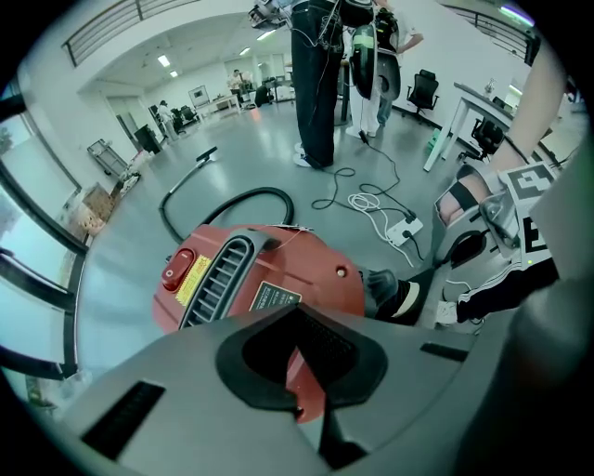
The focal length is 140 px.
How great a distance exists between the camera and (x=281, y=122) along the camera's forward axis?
5.536ft

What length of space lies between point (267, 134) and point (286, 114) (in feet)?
3.246

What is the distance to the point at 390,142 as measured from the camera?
122.7 cm

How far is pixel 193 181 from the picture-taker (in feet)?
3.436

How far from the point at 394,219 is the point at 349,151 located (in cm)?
79.1

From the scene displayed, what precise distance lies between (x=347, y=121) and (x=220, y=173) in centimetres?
186.4

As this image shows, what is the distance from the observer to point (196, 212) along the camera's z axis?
830mm

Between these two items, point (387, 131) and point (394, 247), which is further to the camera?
point (387, 131)

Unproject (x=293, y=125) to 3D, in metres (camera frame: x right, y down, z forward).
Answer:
(-0.021, -1.432, 1.563)

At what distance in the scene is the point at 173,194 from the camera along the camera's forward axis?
0.996 meters

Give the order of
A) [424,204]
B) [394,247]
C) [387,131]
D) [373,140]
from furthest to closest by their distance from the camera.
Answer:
[387,131], [373,140], [424,204], [394,247]

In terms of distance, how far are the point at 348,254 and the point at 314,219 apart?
0.803ft

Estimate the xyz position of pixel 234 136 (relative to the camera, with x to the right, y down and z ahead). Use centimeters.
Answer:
(-80.1, -130.9, 153.8)

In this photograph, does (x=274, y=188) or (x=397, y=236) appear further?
(x=274, y=188)

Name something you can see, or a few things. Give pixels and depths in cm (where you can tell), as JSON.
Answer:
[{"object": "black hose", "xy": [228, 204], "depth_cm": 77.5}, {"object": "white power strip", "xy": [398, 235], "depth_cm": 60.6}, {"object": "red vacuum cleaner", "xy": [270, 278]}]

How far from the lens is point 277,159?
107.4 centimetres

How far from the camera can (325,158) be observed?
0.932 metres

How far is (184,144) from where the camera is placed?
183.7cm
